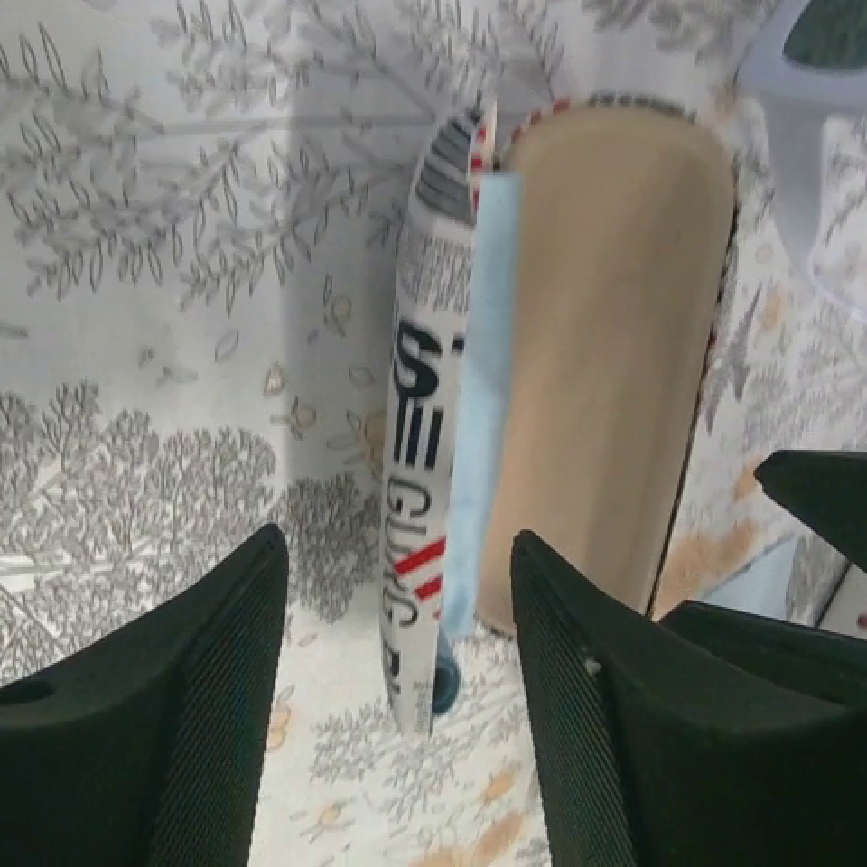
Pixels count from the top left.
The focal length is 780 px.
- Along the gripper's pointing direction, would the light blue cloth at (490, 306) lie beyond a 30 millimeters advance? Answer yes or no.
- yes
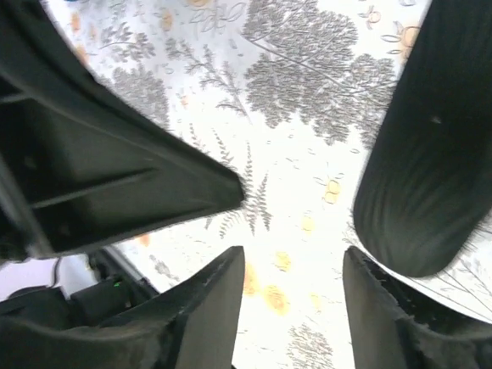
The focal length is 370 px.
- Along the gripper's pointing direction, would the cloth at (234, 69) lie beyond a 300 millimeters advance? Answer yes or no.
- no
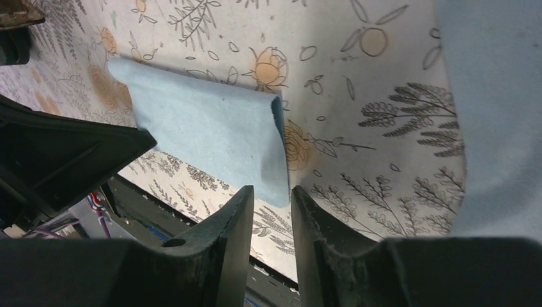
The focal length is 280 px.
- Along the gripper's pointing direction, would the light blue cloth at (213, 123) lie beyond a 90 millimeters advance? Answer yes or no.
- no
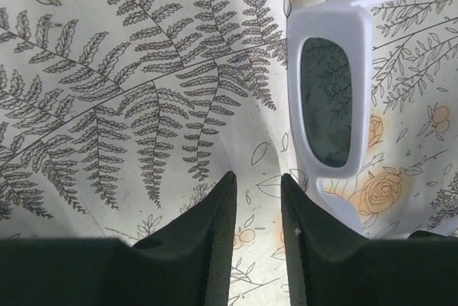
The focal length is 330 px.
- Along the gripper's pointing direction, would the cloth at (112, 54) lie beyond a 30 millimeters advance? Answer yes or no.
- no
